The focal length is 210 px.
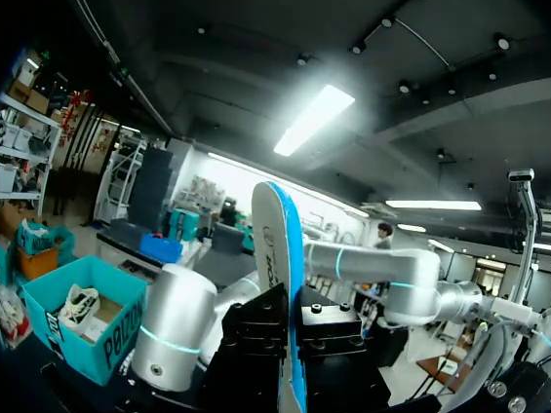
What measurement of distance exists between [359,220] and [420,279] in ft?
16.27

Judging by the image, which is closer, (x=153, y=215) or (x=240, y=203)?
(x=153, y=215)

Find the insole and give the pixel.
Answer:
(276,239)

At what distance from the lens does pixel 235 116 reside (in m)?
3.57

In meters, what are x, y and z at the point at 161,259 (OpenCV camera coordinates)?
(-0.851, 0.383, 1.325)

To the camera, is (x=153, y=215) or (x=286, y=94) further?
(x=286, y=94)

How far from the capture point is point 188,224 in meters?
1.89

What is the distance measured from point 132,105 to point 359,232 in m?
6.15

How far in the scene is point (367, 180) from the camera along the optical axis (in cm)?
424.2

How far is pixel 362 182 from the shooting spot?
4.46 metres

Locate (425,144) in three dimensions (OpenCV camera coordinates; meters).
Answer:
(2.163, -0.932, 2.323)

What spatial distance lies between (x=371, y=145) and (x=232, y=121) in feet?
8.61

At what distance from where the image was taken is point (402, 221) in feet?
15.56

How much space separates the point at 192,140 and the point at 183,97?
1.13 meters

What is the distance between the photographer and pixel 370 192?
4.75 meters

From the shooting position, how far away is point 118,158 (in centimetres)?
296.8

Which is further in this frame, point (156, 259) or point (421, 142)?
point (421, 142)

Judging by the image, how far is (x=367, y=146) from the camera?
2.75 meters
